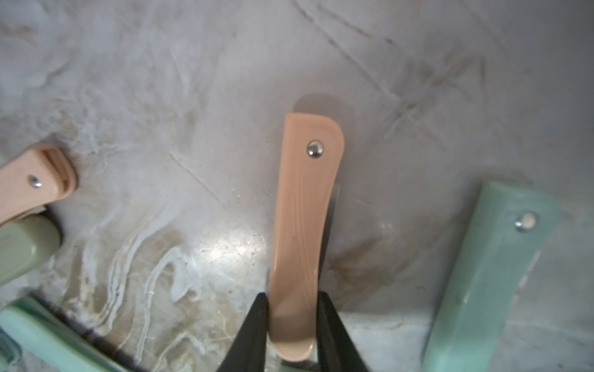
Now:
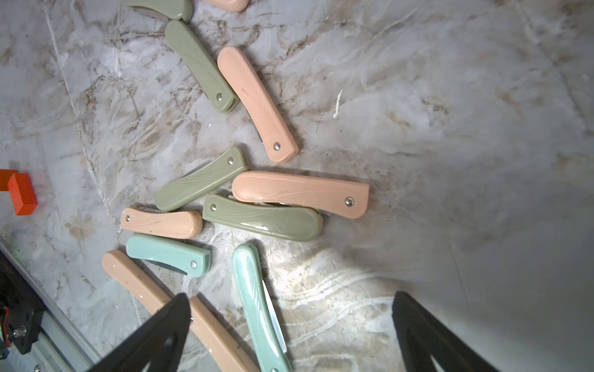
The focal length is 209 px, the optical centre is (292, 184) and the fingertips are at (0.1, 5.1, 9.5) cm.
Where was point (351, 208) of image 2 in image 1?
[45, 189]
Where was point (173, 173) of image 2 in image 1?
out of view
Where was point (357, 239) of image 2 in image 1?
[98, 215]
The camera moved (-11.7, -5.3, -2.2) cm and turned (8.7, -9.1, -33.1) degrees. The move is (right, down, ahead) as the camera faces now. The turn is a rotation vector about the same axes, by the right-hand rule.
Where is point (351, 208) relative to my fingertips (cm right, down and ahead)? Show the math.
In image 1: (45, 189)
Lens distortion: small
Corrected for the turn = (45, 189) rotated by (-8.7, 9.1, 33.1) degrees = (138, 111)
Parallax in x = 138 − 351 = -213 px
Pixels from centre = 138 − 292 = -154 px
Depth = (focal length × move right − pixels from centre × move ahead) ÷ parallax = (209 × (-11.7) − (-154) × (-2.2)) ÷ (-213) = (-2445.3 − 338.8) ÷ (-213) = -2784.1 ÷ (-213) = 13.1 cm
Right of the camera = (x − centre x) × depth ÷ focal length = (351 − 292) × 13.1 ÷ 209 = 3.7 cm
Down from the camera = (y − centre y) × depth ÷ focal length = (208 − 184) × 13.1 ÷ 209 = 1.5 cm
From the fingertips = (right, down, depth) − fingertips = (3.7, 1.5, 13.1) − (0.1, 5.1, 9.5) = (3.6, -3.6, 3.6) cm
Between the fingers? no
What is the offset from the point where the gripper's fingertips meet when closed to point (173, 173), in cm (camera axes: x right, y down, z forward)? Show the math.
In image 1: out of view, so can't triangulate
Depth by eye ≈ 19.5 cm
Right of the camera = (x − centre x) × depth ÷ focal length = (173 − 292) × 19.5 ÷ 209 = -11.1 cm
Down from the camera = (y − centre y) × depth ÷ focal length = (173 − 184) × 19.5 ÷ 209 = -1.0 cm
From the fingertips = (right, down, depth) − fingertips = (-11.1, -1.0, 19.5) − (0.1, 5.1, 9.5) = (-11.2, -6.1, 10.0) cm
Between the fingers? no
